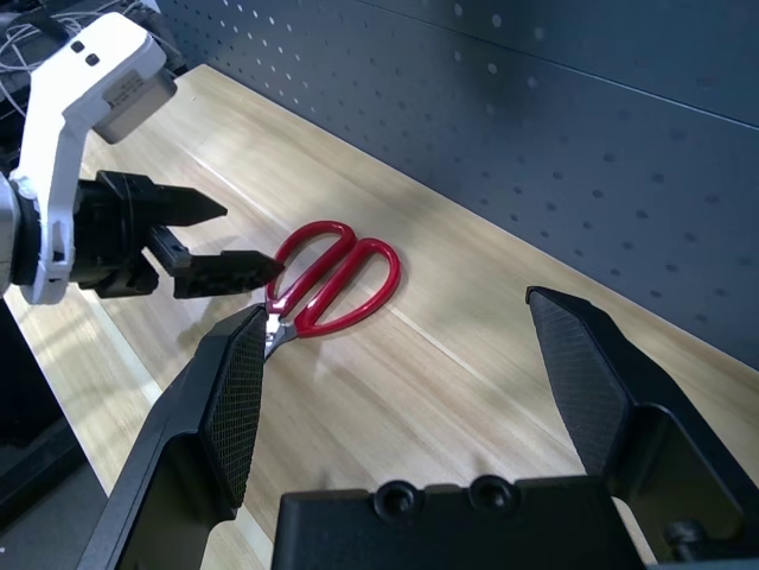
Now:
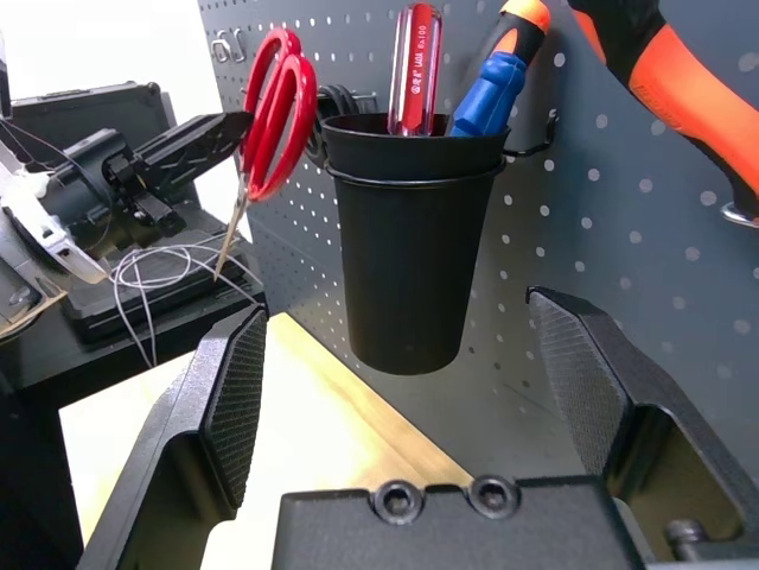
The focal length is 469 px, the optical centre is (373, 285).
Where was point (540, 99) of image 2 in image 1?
out of view
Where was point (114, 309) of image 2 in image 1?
[5, 101]
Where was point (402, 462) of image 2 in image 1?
[357, 191]
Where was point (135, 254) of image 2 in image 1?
[11, 34]
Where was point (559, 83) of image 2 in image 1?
out of view
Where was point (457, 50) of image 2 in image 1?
out of view
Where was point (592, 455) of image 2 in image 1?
on the gripper
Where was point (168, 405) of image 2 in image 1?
on the gripper
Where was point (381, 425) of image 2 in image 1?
[329, 159]
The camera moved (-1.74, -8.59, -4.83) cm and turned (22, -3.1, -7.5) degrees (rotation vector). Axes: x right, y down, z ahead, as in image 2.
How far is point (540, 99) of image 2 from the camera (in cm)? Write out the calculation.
Same point in image 1: out of view, so can't triangulate
Estimated depth ≈ 20.8 cm
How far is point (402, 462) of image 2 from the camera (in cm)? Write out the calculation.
Same point in image 1: (357, 191)
Lens distortion: small
Without the rotation = (357, 191) rotated by (-22, 3.1, 7.5) degrees = (383, 373)
Parallax in y = 373 − 462 = -89 px
Pixels from centre = 373 − 285 = 88 px
Depth = (focal length × move down − pixels from centre × move ahead) / parallax = (469 × (-8.59) − 88 × (-4.83)) / (-89) = (-4028.71 − (-425.04)) / (-89) = -3603.67 / (-89) = 40.5 cm
